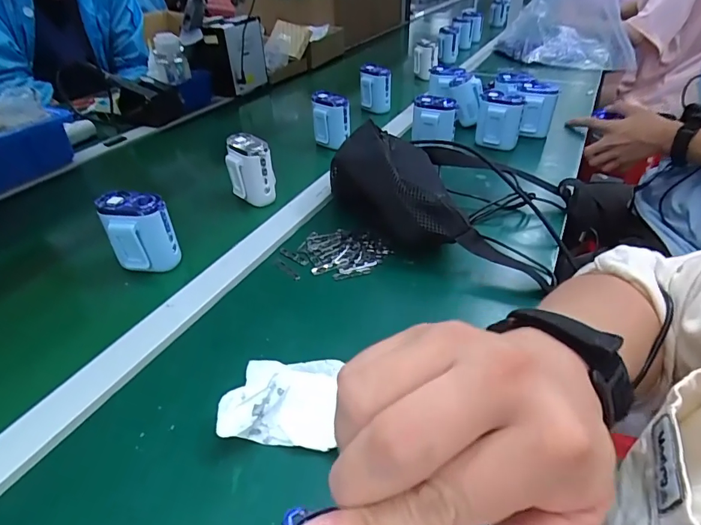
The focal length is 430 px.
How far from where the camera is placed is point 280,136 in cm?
110.6

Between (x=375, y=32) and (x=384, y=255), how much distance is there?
1.34 meters

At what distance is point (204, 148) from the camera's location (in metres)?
0.96

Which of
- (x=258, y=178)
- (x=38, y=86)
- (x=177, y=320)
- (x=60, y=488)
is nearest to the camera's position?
(x=60, y=488)

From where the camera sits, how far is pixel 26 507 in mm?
283

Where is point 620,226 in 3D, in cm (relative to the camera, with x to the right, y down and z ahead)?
(55.3, -7.3, 88.8)

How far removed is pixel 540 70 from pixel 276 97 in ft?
2.24

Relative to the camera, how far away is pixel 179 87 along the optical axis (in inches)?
34.49

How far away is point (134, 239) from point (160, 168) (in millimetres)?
526

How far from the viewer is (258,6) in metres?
1.31

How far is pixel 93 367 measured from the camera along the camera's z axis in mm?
373

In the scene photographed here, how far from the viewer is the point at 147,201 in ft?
1.49

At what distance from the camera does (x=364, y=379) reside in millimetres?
139

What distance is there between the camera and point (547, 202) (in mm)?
558

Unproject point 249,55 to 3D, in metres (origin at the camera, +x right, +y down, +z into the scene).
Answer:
(-0.231, -0.474, 0.992)

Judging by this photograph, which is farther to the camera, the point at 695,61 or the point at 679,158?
the point at 695,61

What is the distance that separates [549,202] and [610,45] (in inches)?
32.63

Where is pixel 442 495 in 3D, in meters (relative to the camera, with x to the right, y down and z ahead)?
(0.027, 0.068, 0.126)

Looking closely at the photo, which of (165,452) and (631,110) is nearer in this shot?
(165,452)

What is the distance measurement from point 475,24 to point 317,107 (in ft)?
2.75

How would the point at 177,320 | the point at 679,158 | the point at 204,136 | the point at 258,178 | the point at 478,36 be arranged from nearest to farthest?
the point at 177,320 < the point at 258,178 < the point at 679,158 < the point at 204,136 < the point at 478,36

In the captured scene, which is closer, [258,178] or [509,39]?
[258,178]

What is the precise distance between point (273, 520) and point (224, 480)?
0.147 ft
